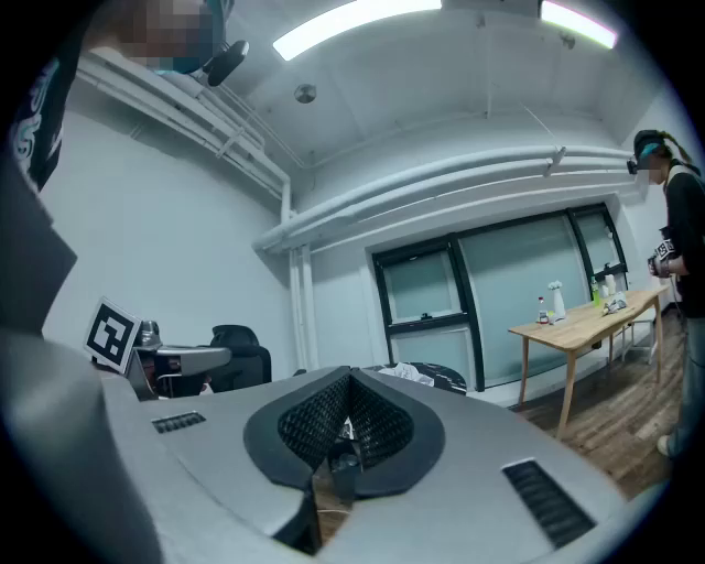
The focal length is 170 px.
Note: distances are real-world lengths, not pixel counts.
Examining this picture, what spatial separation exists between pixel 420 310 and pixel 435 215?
978mm

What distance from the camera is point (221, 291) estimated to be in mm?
1233

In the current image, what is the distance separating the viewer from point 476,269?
147.9 centimetres

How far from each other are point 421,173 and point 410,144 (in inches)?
36.85

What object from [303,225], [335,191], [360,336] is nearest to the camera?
[303,225]

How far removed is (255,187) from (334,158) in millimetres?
1079

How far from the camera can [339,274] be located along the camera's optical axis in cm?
175.8

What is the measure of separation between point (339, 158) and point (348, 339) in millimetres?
2187

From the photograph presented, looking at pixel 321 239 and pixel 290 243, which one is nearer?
pixel 290 243

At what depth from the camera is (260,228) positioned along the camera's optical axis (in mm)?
1787

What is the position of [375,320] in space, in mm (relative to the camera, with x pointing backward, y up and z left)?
(-1534, -369, -210)

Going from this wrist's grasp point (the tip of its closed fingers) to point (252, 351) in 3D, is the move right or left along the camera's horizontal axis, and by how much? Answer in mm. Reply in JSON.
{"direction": "left", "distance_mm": 480}

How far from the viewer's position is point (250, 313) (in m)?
1.455

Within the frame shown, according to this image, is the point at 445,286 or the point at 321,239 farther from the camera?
the point at 321,239

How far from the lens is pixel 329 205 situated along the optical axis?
127.1 centimetres

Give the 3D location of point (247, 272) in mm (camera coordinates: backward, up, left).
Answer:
(-1527, 84, 1072)

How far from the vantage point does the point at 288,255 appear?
206.9 cm

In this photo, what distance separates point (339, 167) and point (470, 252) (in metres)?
1.799

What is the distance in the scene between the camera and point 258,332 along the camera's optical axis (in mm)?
1482

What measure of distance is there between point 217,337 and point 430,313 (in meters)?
1.800

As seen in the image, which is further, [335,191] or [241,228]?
[335,191]

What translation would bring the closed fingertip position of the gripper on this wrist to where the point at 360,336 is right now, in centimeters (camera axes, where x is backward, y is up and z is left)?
(-146.9, -49.1, -8.5)

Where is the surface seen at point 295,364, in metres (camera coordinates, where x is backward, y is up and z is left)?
(-1.814, -0.996, 0.682)

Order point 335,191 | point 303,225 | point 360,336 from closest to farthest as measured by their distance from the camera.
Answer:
point 303,225
point 360,336
point 335,191

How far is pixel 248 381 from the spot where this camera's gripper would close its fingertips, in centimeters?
90.4

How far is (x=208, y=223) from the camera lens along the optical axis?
119.8 centimetres

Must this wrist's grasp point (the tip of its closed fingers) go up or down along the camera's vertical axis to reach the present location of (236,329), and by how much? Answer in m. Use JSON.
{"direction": "down", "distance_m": 0.213}
